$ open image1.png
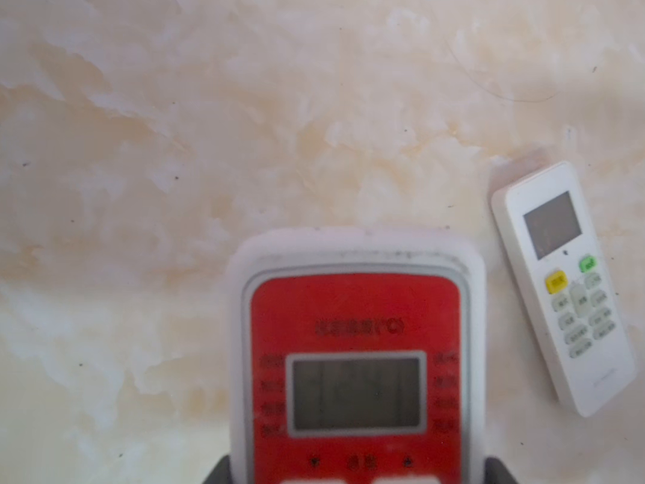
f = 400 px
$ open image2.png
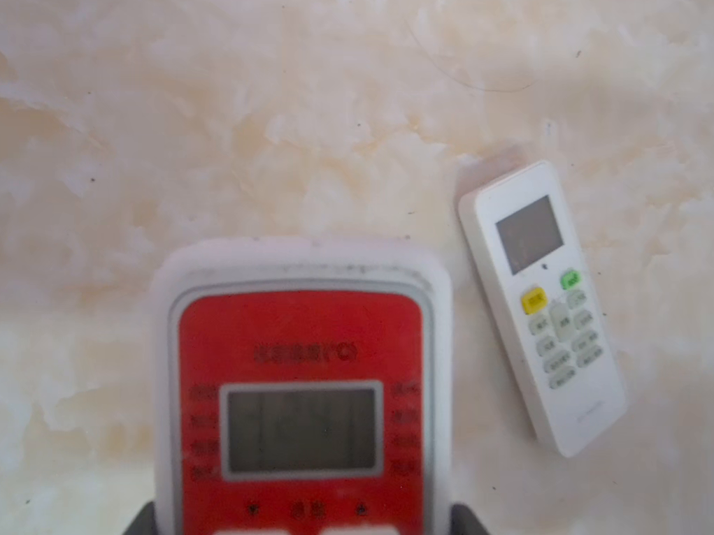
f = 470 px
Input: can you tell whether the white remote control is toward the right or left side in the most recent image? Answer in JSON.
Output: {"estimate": "right"}
